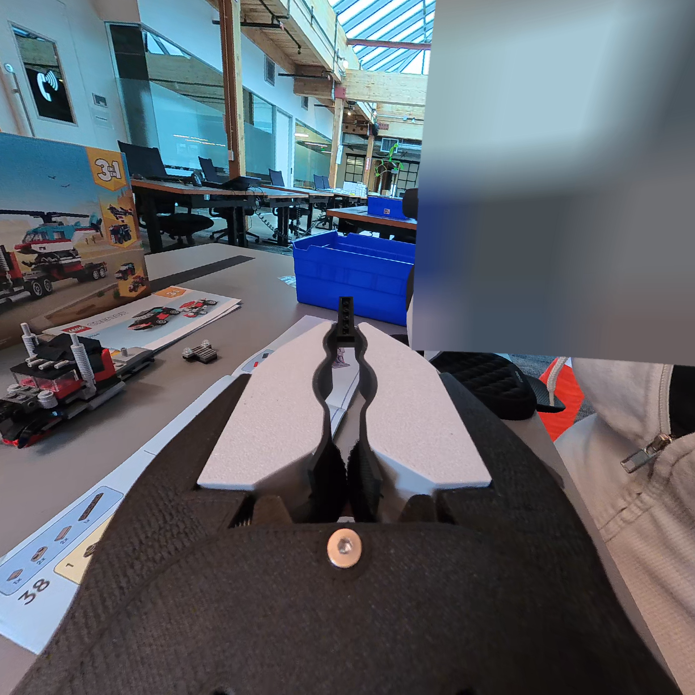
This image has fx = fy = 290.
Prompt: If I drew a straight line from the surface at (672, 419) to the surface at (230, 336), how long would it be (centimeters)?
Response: Around 40.3 cm.

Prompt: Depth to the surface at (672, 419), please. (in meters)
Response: Close to 0.173 m.

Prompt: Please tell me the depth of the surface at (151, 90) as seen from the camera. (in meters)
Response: 4.177 m from the camera.

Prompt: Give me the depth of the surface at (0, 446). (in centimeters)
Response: Approximately 19.9 cm.

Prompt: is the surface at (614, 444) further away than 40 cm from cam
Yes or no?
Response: no

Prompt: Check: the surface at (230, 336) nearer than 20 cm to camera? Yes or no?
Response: no

